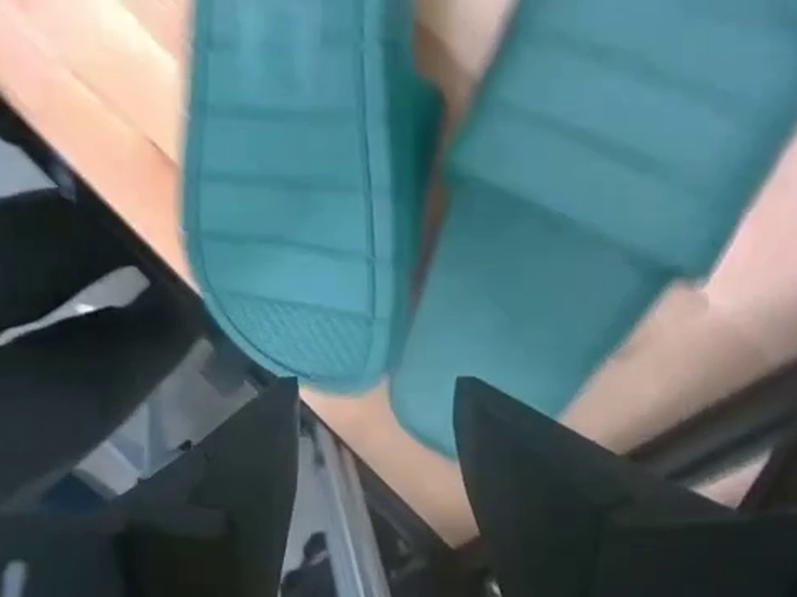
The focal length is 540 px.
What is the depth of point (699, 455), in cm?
21.9
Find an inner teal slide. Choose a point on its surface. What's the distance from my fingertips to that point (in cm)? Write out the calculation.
Where the fingertips would meet: pixel (384, 395), depth ≈ 10.9 cm
Inner teal slide: pixel (645, 98), depth ≈ 15.9 cm
Ahead = object depth − fingertip depth = 15.9 − 10.9 = 5.0 cm
Right of the fingertips ≈ 8.3 cm
Down from the fingertips ≈ -8.0 cm
Distance = √(ahead² + right² + down²) = √(5.0² + 8.3² + (-8.0)²) = 12.6 cm
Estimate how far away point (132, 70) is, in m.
0.30
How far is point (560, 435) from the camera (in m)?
0.08
